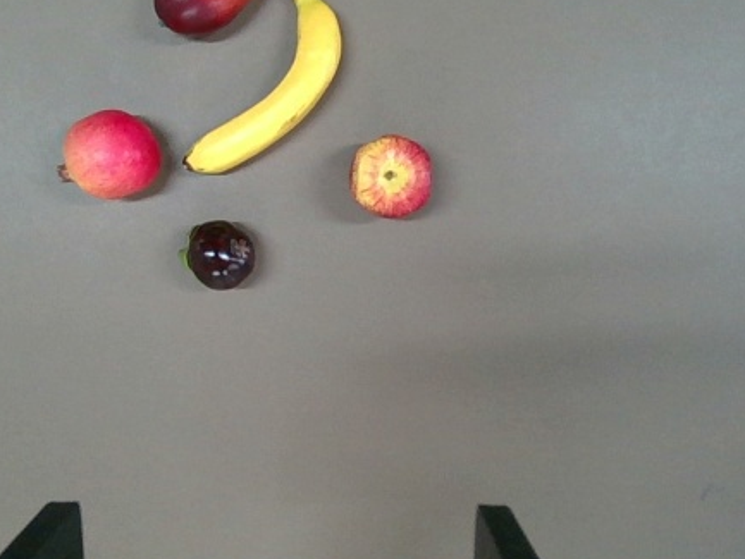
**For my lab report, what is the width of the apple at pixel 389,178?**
Probably around 6.6cm.

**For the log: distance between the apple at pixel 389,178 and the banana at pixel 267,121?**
I'd say 11.6cm.

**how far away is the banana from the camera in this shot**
Roughly 57.0cm from the viewpoint.

